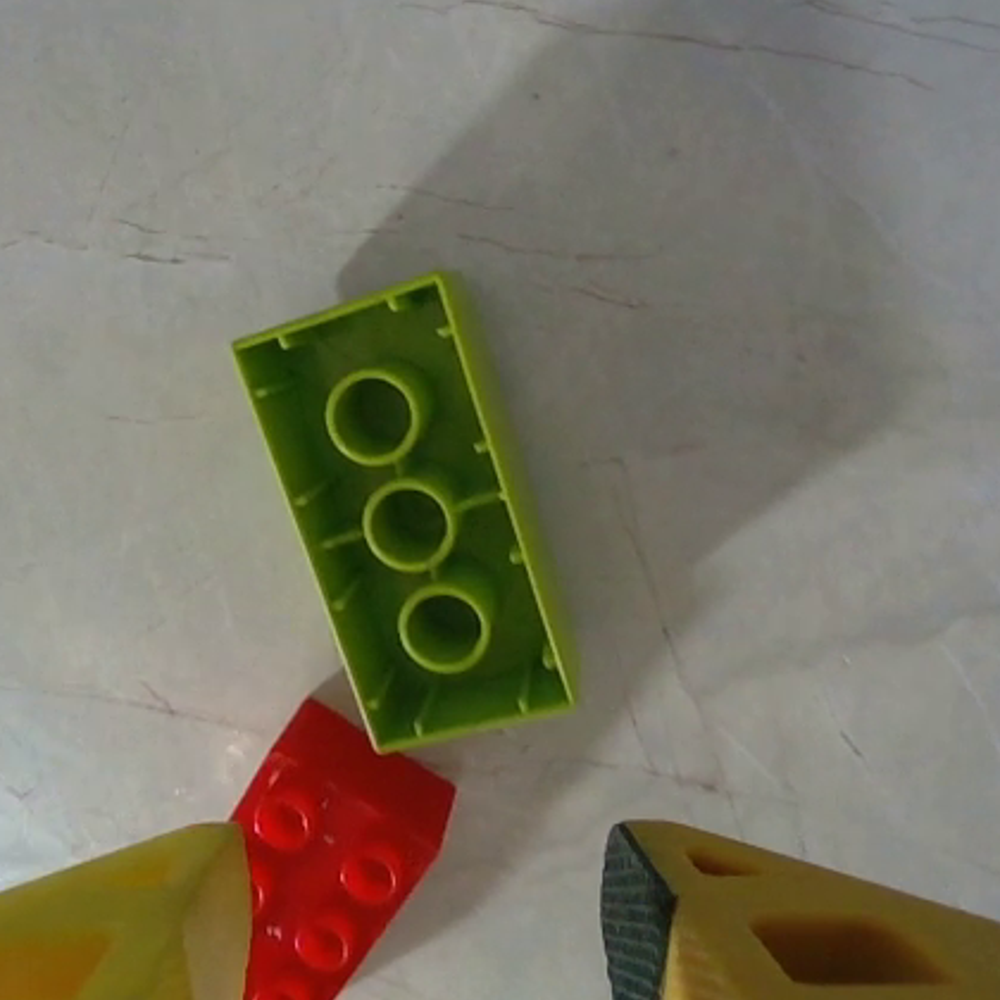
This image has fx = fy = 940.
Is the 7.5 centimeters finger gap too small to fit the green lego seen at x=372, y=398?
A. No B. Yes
A

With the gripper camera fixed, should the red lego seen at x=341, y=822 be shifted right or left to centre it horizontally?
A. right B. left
A

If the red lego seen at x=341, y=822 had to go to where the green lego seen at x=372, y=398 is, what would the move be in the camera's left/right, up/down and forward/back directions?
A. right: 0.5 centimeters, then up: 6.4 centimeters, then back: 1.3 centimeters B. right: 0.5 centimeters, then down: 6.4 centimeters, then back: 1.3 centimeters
A

